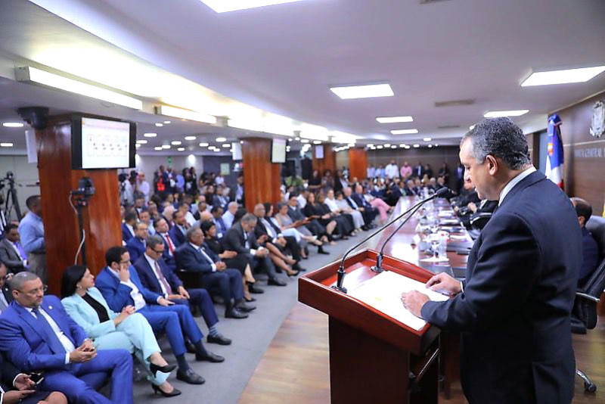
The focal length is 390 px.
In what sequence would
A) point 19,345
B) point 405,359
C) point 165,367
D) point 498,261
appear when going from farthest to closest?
point 165,367, point 19,345, point 405,359, point 498,261

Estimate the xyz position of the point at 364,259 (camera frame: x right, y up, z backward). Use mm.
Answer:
(296, -271, -1856)

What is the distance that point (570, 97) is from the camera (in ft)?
16.8

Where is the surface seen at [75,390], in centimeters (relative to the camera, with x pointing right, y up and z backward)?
(-129, -106, -221)

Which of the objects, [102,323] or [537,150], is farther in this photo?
[537,150]

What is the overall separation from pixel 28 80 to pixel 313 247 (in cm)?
610

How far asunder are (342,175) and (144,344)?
14.5 m

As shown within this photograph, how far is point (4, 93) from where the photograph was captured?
119 inches

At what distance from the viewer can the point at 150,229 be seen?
566cm

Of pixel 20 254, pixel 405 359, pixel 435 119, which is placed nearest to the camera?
pixel 405 359

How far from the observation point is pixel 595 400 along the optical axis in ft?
7.70

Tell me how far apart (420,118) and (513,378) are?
6.68 metres

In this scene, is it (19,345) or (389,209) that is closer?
(19,345)

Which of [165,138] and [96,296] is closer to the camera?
[96,296]

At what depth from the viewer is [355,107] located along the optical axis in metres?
5.73

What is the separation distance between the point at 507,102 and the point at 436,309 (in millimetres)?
5322

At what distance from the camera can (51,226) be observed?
4.16 m

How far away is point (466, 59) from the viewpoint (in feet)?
10.2

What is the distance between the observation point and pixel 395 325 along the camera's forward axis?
3.89 ft

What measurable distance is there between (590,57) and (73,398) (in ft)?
14.2

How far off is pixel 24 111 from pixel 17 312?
2.36 m

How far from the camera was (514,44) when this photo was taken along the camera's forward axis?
8.91ft

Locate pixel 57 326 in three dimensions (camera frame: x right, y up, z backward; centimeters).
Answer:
(-155, -79, -248)
